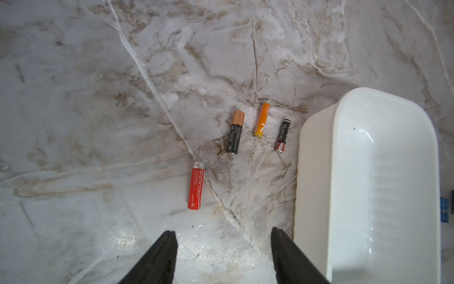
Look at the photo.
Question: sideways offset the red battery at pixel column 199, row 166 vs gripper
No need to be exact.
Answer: 3cm to the left.

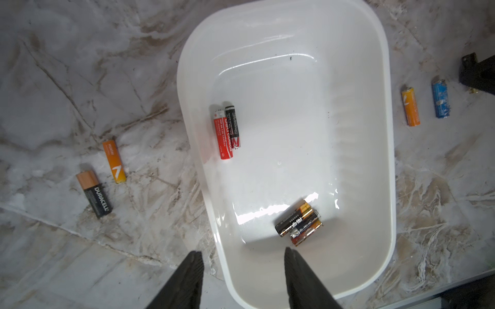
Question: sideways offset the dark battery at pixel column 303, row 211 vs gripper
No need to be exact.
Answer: 7cm to the right.

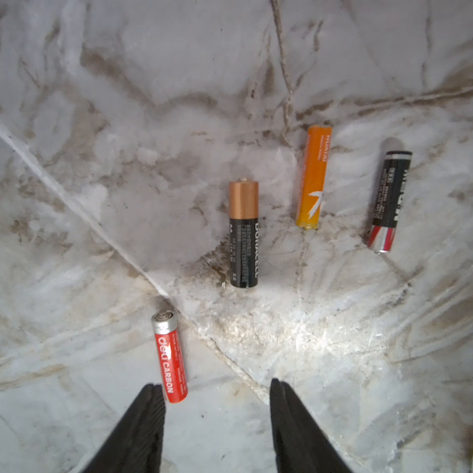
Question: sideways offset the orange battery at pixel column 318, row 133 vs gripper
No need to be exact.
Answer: 4cm to the right.

